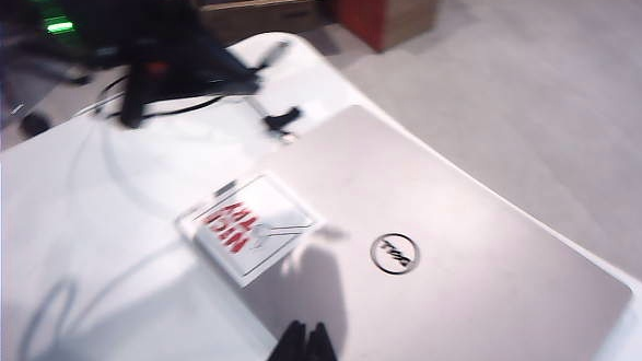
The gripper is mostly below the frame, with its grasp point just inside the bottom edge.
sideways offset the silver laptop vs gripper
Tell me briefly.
My estimate is 3 inches to the right.

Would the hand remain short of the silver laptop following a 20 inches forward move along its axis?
no

